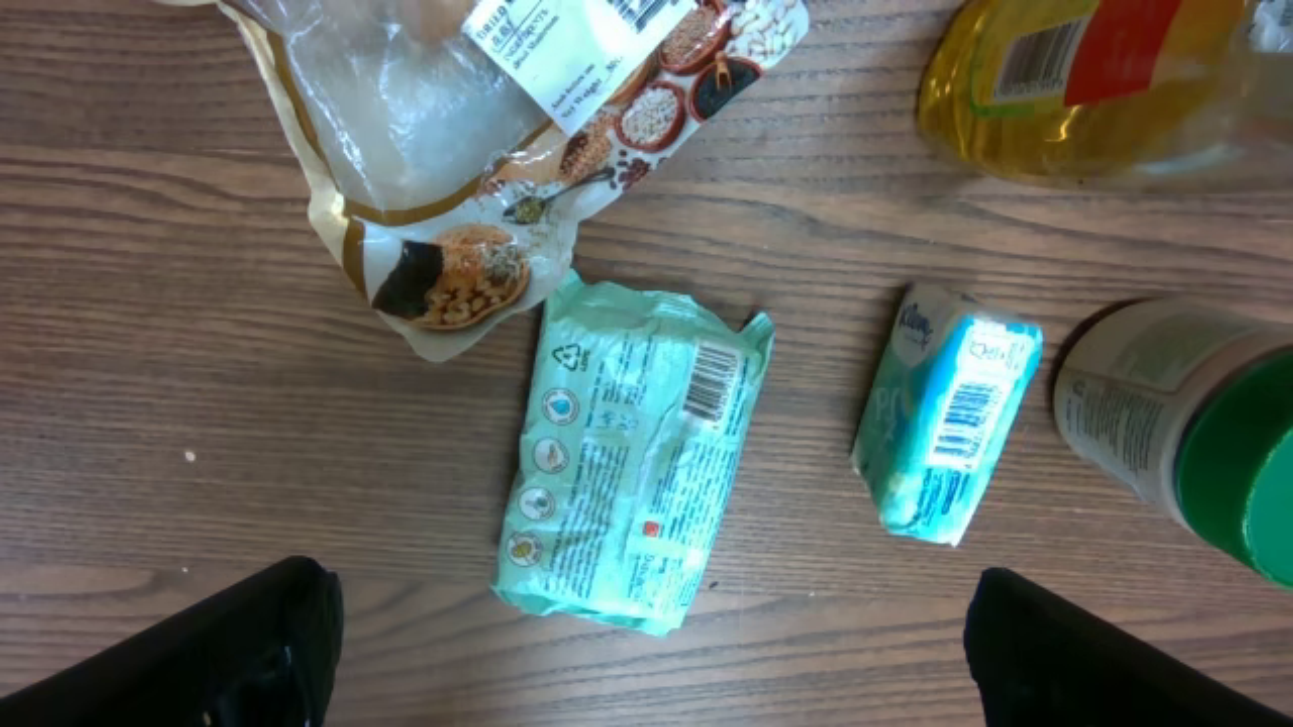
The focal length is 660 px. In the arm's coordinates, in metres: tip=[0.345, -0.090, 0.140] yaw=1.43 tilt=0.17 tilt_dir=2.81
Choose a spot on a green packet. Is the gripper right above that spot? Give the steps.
Green packet: pixel (649, 376)
Where the gripper would land: (634, 358)
Gap right in the image ≈ 0.006 m
Gap up in the image ≈ -0.006 m
Image right, in the arm's axes = (cos(yaw), sin(yaw)) = (cos(1.43), sin(1.43)) = (0.140, 0.990)
Image up, in the arm's axes = (-sin(yaw), cos(yaw)) = (-0.990, 0.140)
Move = gap right × image right + gap up × image up = 0.006 × (0.140, 0.990) + (-0.006) × (-0.990, 0.140) = (0.007, 0.005) m
New position = tip + move = (0.345, -0.090) + (0.007, 0.005) = (0.352, -0.085) m
Distance to move = √(0.007² + 0.005²) = 0.009 m
Lined up (within 0.02 m)? 0.009 < 0.02, so yes
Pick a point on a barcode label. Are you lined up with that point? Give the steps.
Barcode label: pixel (716, 370)
Where the gripper would land: (634, 358)
Gap right in the image ≈ 0.028 m
Gap up in the image ≈ -0.004 m
Image right, in the arm's axes = (cos(yaw), sin(yaw)) = (cos(1.43), sin(1.43)) = (0.140, 0.990)
Image up, in the arm's axes = (-sin(yaw), cos(yaw)) = (-0.990, 0.140)
Move = gap right × image right + gap up × image up = 0.028 × (0.140, 0.990) + (-0.004) × (-0.990, 0.140) = (0.008, 0.027) m
New position = tip + move = (0.345, -0.090) + (0.008, 0.027) = (0.353, -0.063) m
Distance to move = √(0.008² + 0.027²) = 0.028 m
Lined up (within 0.02 m)? 0.028 ≥ 0.02, so no
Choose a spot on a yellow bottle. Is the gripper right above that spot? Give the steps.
Yellow bottle: pixel (1124, 93)
Where the gripper would land: (634, 358)
Gap right in the image ≈ 0.095 m
Gap up in the image ≈ 0.075 m
Image right, in the arm's axes = (cos(yaw), sin(yaw)) = (cos(1.43), sin(1.43)) = (0.140, 0.990)
Image up, in the arm's axes = (-sin(yaw), cos(yaw)) = (-0.990, 0.140)
Move = gap right × image right + gap up × image up = 0.095 × (0.140, 0.990) + 0.075 × (-0.990, 0.140) = (-0.061, 0.105) m
New position = tip + move = (0.345, -0.090) + (-0.061, 0.105) = (0.284, 0.015) m
Distance to move = √((-0.061)² + 0.105²) = 0.121 m
Lined up (within 0.02 m)? 0.121 ≥ 0.02, so no
